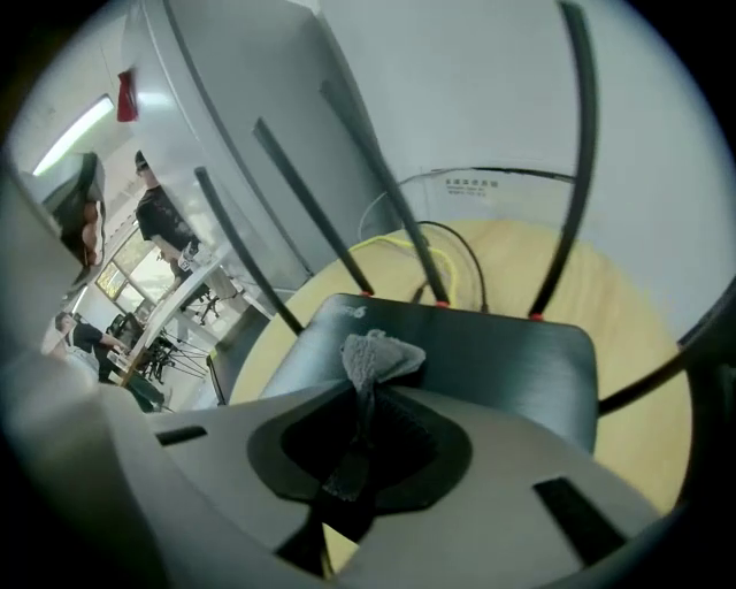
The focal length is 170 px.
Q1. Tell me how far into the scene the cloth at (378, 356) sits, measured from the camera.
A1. 10.1 cm

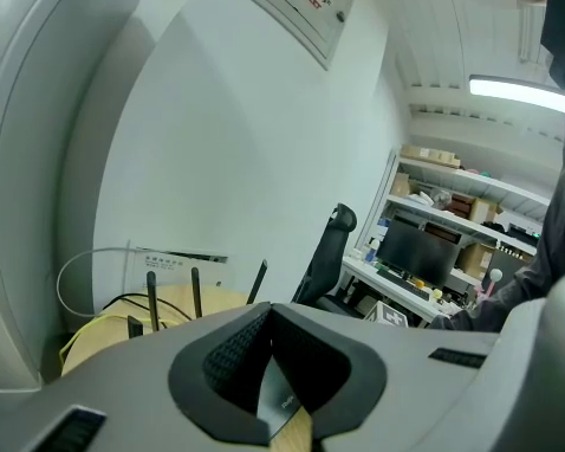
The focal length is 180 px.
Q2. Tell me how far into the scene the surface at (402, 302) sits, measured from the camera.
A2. 109.2 cm

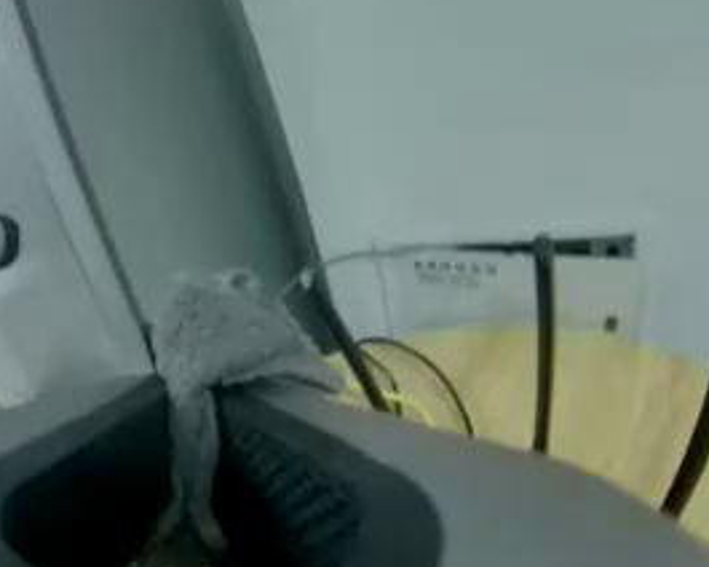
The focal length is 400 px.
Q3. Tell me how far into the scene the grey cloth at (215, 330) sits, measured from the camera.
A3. 9.8 cm

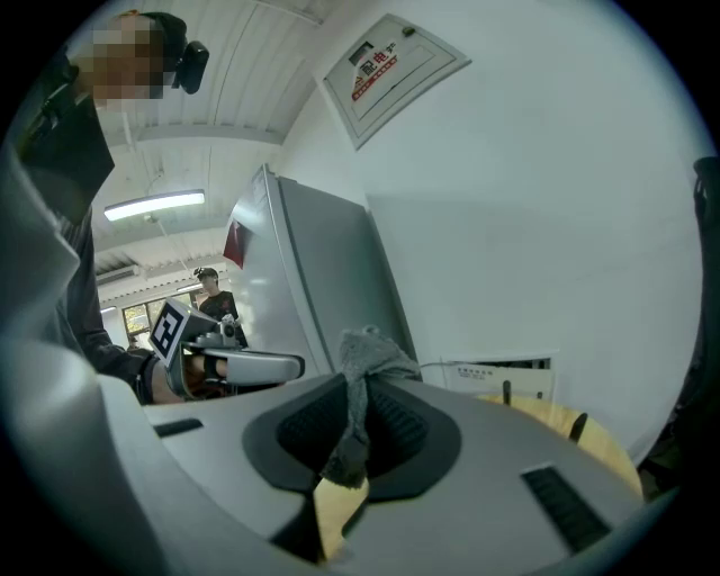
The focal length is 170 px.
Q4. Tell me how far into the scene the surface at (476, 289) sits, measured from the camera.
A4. 39.1 cm

